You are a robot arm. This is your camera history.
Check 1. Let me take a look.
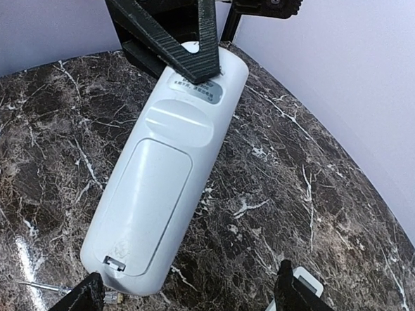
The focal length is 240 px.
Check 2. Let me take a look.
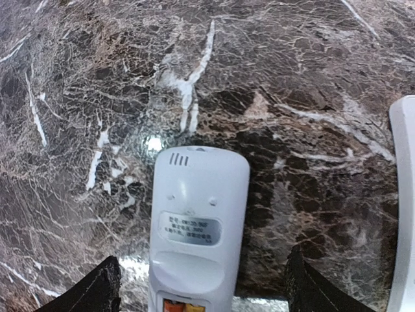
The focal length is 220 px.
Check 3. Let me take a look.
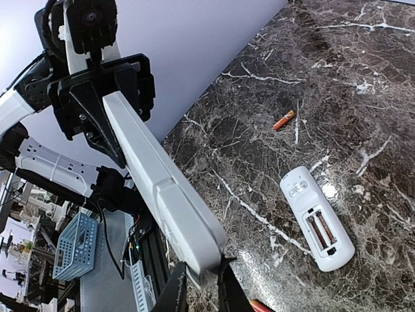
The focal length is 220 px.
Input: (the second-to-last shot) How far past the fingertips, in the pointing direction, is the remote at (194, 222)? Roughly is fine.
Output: ~7 mm.
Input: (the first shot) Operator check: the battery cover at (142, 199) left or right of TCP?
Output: Left.
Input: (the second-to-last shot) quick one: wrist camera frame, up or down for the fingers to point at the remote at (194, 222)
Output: Up.
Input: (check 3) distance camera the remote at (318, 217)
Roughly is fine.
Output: ~226 mm.
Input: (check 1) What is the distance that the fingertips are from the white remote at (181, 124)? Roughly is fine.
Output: ~72 mm.
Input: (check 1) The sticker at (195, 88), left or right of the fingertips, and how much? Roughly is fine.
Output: Right: 3 mm.
